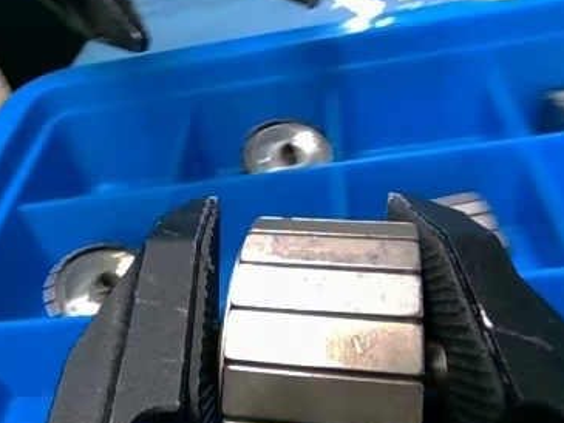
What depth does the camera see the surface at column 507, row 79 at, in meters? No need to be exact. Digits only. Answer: 0.20
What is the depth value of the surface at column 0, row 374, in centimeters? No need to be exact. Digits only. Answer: 16
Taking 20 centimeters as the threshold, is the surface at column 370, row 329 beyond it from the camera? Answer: No
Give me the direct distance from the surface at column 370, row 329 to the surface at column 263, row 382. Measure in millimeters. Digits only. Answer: 14
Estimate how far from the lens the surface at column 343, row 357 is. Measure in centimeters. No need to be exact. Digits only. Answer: 7
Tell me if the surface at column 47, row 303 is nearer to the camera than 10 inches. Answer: Yes
